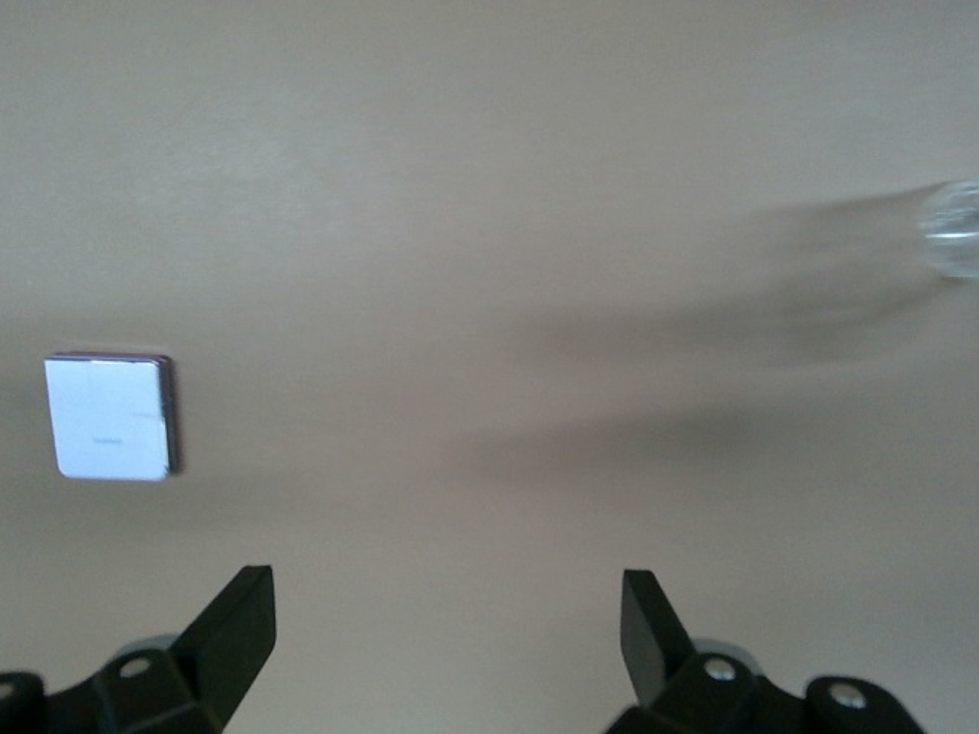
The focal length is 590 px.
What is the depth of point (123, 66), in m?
0.362
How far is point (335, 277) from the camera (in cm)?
38.8
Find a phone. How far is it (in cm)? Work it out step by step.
Location: (112, 416)
Opposite edges: (107, 354), (118, 480)
Apparent size = √((118 - 107)² + (480 - 354)²) = 126 px
Physical size ≈ 8.9 cm
Depth = focal length × physical size / apparent size = 590 × 8.9 / 126 = 41.7 cm
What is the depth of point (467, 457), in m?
0.415
